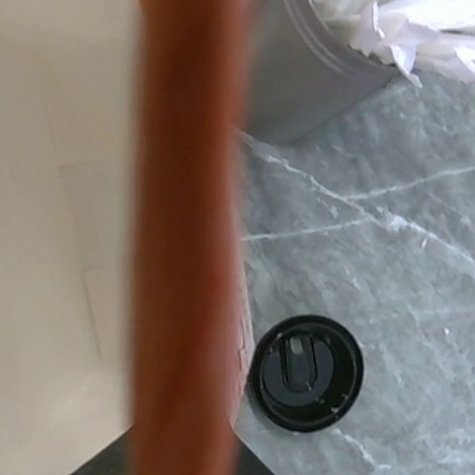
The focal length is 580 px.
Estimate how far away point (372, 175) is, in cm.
46.6
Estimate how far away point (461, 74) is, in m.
0.246
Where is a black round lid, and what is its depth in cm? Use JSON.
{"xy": [308, 368], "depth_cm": 45.1}
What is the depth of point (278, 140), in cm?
43.4
